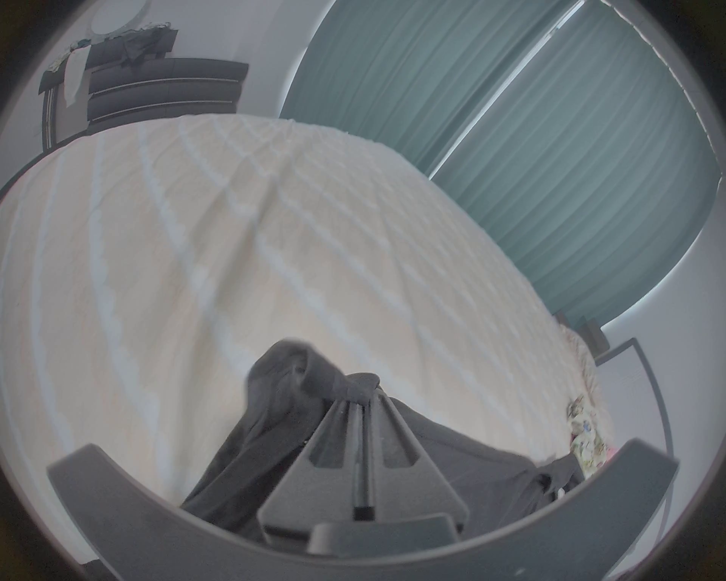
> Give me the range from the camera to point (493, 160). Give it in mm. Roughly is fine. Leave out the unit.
942
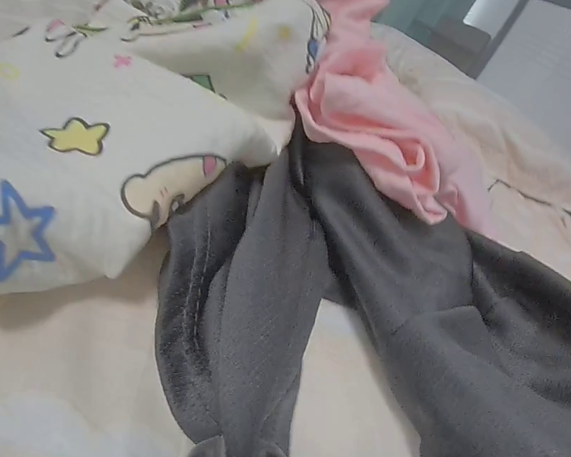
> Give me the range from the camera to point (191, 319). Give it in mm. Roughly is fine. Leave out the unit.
114
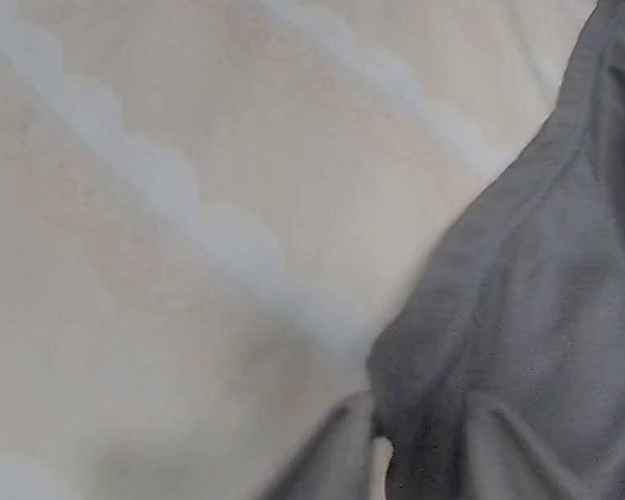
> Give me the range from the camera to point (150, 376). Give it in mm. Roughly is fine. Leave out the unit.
96
